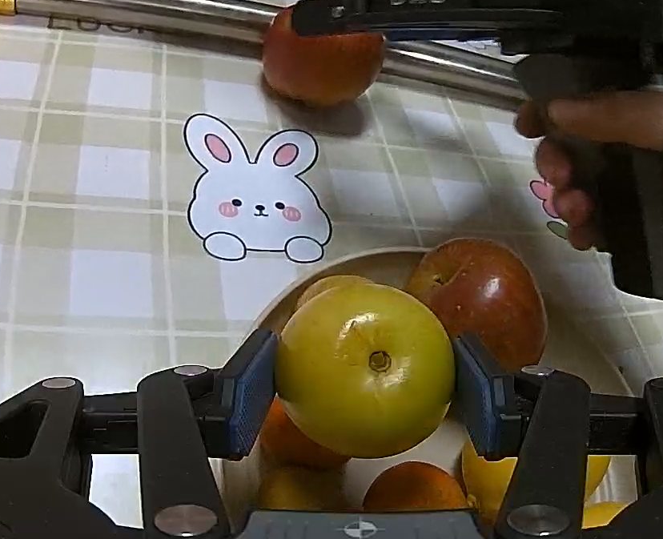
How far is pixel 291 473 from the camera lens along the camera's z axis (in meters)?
0.192

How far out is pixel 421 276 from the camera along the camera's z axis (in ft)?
0.783

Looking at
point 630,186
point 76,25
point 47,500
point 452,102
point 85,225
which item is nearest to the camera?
point 47,500

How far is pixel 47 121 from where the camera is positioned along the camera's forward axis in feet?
0.892

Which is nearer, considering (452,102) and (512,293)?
(512,293)

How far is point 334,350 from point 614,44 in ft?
0.518

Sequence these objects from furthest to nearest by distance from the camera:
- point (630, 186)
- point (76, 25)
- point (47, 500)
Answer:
point (76, 25)
point (630, 186)
point (47, 500)

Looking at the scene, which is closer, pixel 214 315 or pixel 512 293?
pixel 512 293

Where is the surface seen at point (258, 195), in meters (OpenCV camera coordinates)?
(-0.036, -0.036, 0.294)

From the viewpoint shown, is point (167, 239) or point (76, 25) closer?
point (167, 239)

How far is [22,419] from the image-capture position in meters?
0.089

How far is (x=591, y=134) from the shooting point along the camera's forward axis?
219 mm

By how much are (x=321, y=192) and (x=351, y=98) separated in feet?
0.209

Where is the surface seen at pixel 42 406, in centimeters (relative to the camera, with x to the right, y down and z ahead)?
(-4.9, 2.4, 9.1)

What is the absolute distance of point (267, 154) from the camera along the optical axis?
312mm

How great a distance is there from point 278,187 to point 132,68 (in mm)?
113

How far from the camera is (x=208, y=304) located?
24.9 cm

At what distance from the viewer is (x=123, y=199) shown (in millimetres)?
263

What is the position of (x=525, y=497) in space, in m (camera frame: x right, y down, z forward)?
(0.023, 0.029, 0.067)

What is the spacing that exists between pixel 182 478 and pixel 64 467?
0.018 m

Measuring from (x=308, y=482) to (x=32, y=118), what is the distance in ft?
0.713

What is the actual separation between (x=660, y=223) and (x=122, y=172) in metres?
0.242

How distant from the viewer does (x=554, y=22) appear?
0.628 ft
